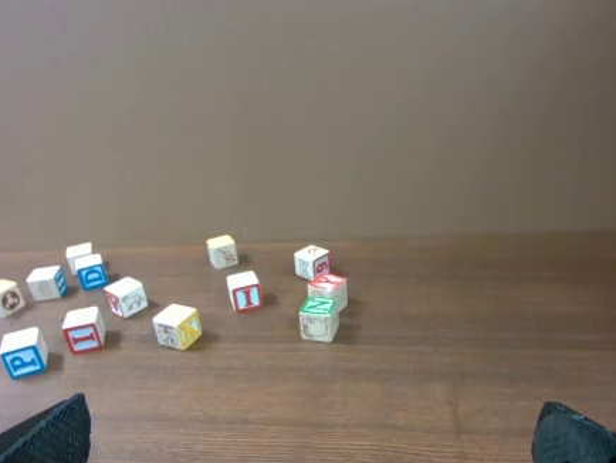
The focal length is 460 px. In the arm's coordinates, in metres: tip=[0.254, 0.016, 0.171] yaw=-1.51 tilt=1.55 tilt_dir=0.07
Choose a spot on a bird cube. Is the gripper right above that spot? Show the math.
Bird cube: pixel (24, 350)
Going straight down, the gripper lands: below the image
Error right in the image ≈ -0.268 m
Error up in the image ≈ 0.254 m
Image right, in the arm's axes = (cos(yaw), sin(yaw)) = (cos(-1.51), sin(-1.51)) = (0.061, -0.998)
Image up, in the arm's axes = (-sin(yaw), cos(yaw)) = (0.998, 0.061)
Move = error right × image right + error up × image up = -0.268 × (0.061, -0.998) + 0.254 × (0.998, 0.061) = (0.237, 0.283) m
Goal = tip + move = (0.254, 0.016) + (0.237, 0.283) = (0.491, 0.299) m
Distance to move = √(0.237² + 0.283²) = 0.369 m
Lined up (within 0.02 m)? 0.369 ≥ 0.02, so no
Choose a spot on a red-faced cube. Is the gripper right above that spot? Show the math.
Red-faced cube: pixel (246, 293)
Going straight down, the gripper lands: below the image
Error right in the image ≈ -0.083 m
Error up in the image ≈ 0.342 m
Image right, in the arm's axes = (cos(yaw), sin(yaw)) = (cos(-1.51), sin(-1.51)) = (0.061, -0.998)
Image up, in the arm's axes = (-sin(yaw), cos(yaw)) = (0.998, 0.061)
Move = error right × image right + error up × image up = -0.083 × (0.061, -0.998) + 0.342 × (0.998, 0.061) = (0.336, 0.104) m
Goal = tip + move = (0.254, 0.016) + (0.336, 0.104) = (0.590, 0.120) m
Distance to move = √(0.336² + 0.104²) = 0.352 m
Lined up (within 0.02 m)? 0.352 ≥ 0.02, so no
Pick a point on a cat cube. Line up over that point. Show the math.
Cat cube: pixel (84, 325)
Going straight down, the gripper lands: below the image
Error right in the image ≈ -0.228 m
Error up in the image ≈ 0.285 m
Image right, in the arm's axes = (cos(yaw), sin(yaw)) = (cos(-1.51), sin(-1.51)) = (0.061, -0.998)
Image up, in the arm's axes = (-sin(yaw), cos(yaw)) = (0.998, 0.061)
Move = error right × image right + error up × image up = -0.228 × (0.061, -0.998) + 0.285 × (0.998, 0.061) = (0.271, 0.245) m
Goal = tip + move = (0.254, 0.016) + (0.271, 0.245) = (0.525, 0.261) m
Distance to move = √(0.271² + 0.245²) = 0.365 m
Lined up to begin with (within 0.02 m)? 0.365 ≥ 0.02, so no
